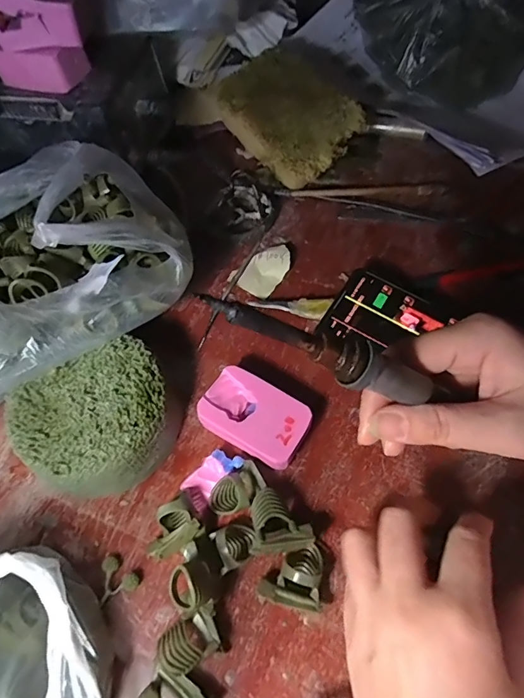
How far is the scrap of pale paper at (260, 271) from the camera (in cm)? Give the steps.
Edges: (283, 244), (250, 295)
Physical span ≈ 5.2 cm
Apparent span = √((283 - 250)² + (295 - 244)²) = 61 px
Focal length ≈ 440 px
Distance from the camera = focal length · physical span / apparent span = 440 · 5.2 / 61 = 37.5 cm
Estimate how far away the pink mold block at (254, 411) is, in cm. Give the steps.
Edges: (207, 390), (300, 444)
Physical span ≈ 7.3 cm
Apparent span = √((300 - 207)² + (444 - 390)²) = 108 px
Distance from the camera = focal length · physical span / apparent span = 440 · 7.3 / 108 = 29.7 cm
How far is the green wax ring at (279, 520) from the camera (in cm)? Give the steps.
Edges: (267, 487), (267, 554)
Physical span ≈ 4.1 cm
Apparent span = 554 - 487 = 67 px
Distance from the camera = focal length · physical span / apparent span = 440 · 4.1 / 67 = 26.9 cm
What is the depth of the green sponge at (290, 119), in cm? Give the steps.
Edges: (232, 72), (331, 166)
Physical span ≈ 13.0 cm
Apparent span = √((331 - 232)² + (166 - 72)²) = 137 px
Distance from the camera = focal length · physical span / apparent span = 440 · 13.0 / 137 = 41.8 cm
